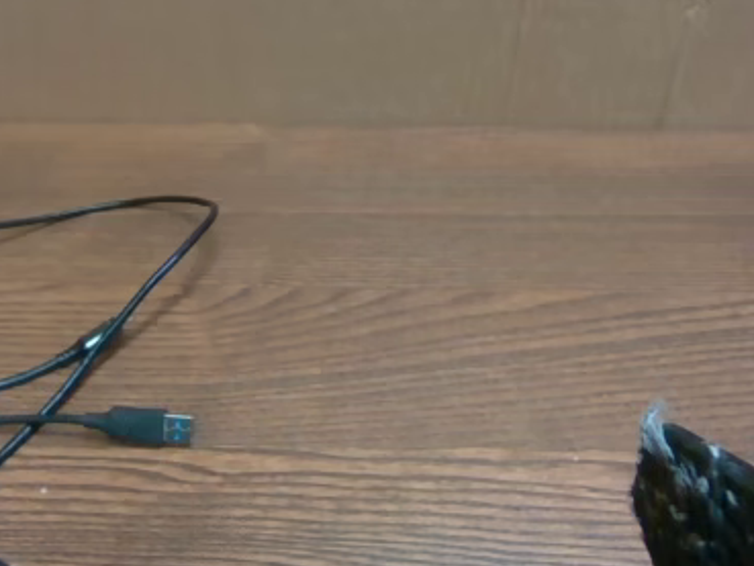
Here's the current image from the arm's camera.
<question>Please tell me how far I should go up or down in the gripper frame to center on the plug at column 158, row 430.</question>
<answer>down: 14.7 cm</answer>
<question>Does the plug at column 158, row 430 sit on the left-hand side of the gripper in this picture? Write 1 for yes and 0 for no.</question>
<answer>1</answer>
